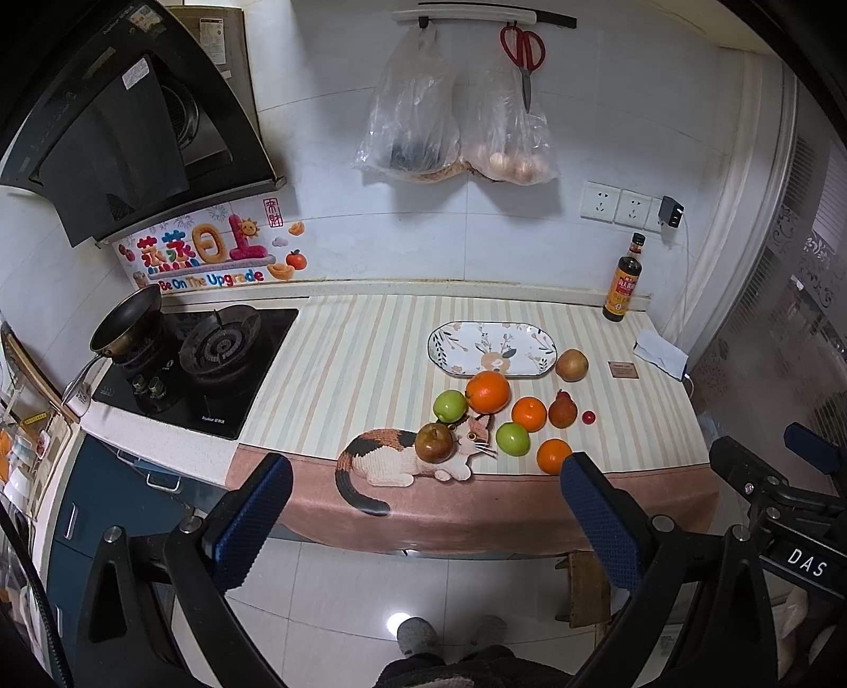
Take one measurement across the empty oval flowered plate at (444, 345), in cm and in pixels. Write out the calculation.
Physical size ≈ 28.3 cm
Edges: (427, 349), (556, 350)
Apparent size = √((556 - 427)² + (350 - 349)²) = 129 px
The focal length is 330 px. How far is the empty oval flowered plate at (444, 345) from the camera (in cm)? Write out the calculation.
Depth = focal length · physical size / apparent size = 330 · 28.3 / 129 = 72.4 cm
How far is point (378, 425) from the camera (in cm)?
59.1
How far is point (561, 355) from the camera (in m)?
0.64
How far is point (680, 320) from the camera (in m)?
0.67
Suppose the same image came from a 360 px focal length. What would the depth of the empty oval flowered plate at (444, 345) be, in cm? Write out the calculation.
Depth = focal length · physical size / apparent size = 360 · 28.3 / 129 = 79.0 cm
